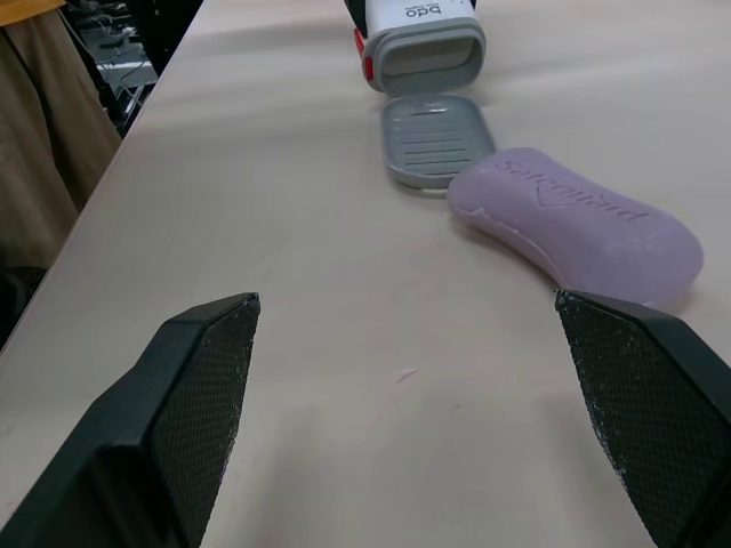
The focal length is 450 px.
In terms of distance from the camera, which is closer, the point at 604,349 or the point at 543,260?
the point at 604,349

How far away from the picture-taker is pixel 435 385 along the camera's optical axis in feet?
0.415

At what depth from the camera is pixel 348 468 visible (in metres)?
0.109

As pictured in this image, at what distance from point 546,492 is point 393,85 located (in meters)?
0.236

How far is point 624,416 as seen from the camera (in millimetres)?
76

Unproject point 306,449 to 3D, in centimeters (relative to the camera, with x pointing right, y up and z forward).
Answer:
(-1.6, -4.4, 11.2)

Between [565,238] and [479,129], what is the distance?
0.113 metres

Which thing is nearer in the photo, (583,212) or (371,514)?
(371,514)

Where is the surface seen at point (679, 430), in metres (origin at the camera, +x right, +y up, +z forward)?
(0.045, -0.022, 0.063)

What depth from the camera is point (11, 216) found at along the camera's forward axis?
599 mm

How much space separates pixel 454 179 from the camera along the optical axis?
0.179 meters

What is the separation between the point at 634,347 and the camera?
0.074 meters

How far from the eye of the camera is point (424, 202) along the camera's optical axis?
20.1 centimetres

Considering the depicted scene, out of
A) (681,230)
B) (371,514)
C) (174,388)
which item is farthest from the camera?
(681,230)

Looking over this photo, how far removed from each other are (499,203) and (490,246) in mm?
21

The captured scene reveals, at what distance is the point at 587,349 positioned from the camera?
0.090 meters

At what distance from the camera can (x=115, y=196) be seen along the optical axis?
232 mm

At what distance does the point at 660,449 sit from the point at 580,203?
0.099 metres

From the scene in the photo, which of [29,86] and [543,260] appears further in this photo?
[29,86]

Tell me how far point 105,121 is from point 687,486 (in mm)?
875

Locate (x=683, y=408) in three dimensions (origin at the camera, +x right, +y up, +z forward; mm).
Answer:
(45, -19, 62)

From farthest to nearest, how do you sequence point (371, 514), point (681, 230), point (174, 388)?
point (681, 230), point (371, 514), point (174, 388)

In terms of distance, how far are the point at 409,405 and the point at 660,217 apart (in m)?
0.101
